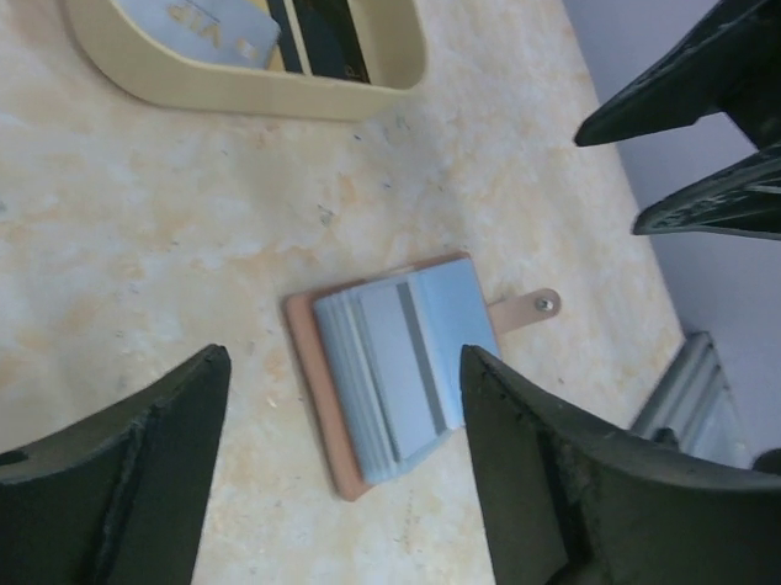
how far do the fingers have to go forward to get to the white credit card at 212,27
Measure in cm. A rough figure will do. 18 cm ahead.
In the left-right direction, how far is the white credit card at 212,27 from the fingers? Measure in cm. A rough figure will do. Close to 6 cm left.
